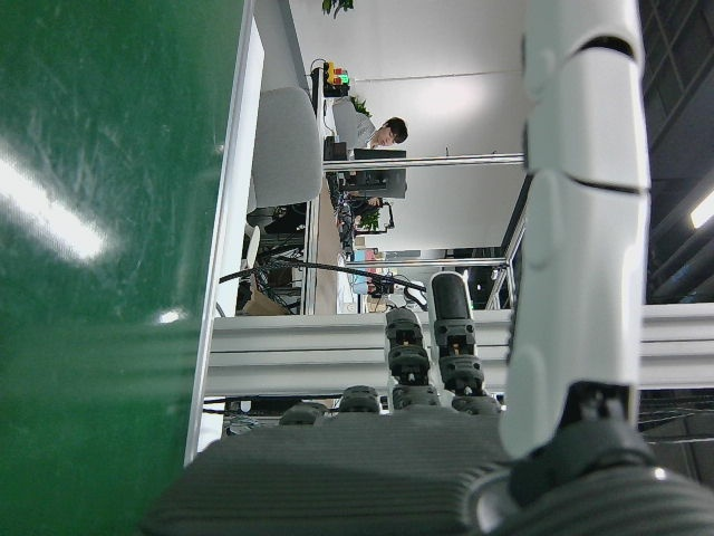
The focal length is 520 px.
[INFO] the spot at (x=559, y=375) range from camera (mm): 65
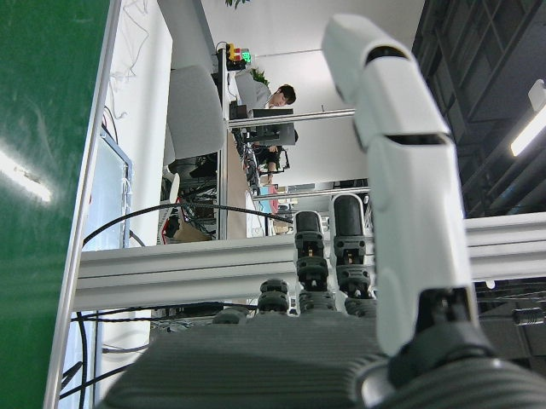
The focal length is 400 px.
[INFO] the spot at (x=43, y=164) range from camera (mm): 279
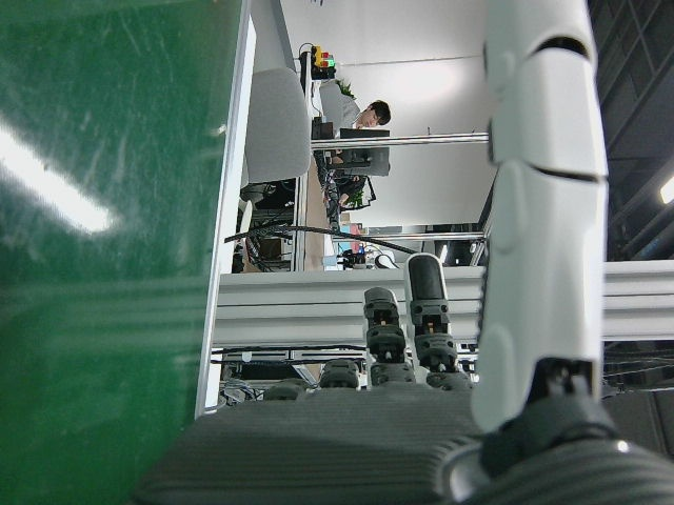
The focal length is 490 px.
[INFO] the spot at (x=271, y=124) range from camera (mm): 1746
